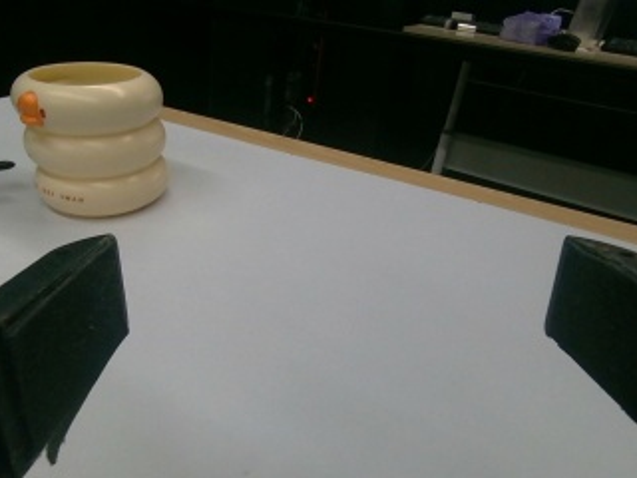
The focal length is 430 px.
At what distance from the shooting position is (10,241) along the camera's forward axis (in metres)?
0.287

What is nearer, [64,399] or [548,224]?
[64,399]

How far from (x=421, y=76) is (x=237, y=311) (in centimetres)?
152.1

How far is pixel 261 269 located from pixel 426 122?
57.99 inches

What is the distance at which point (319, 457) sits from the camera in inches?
7.17

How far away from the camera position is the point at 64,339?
0.220ft

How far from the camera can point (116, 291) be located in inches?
3.26

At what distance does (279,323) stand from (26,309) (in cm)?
19.2

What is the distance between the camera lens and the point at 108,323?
0.264ft

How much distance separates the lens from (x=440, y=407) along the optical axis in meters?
0.210

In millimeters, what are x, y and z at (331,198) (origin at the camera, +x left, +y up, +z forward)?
(-11, 36, 388)

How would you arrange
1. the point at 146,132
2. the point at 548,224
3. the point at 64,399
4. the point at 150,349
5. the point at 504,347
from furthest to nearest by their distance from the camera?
the point at 548,224 → the point at 146,132 → the point at 504,347 → the point at 150,349 → the point at 64,399

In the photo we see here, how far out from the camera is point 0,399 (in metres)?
0.055

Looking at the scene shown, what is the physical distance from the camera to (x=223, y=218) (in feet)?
1.122

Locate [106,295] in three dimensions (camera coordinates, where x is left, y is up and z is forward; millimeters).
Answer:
(40, -11, 79)

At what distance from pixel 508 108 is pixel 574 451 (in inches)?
59.61

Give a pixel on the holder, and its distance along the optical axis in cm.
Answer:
(92,136), 29.2 cm

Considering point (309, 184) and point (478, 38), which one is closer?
point (309, 184)
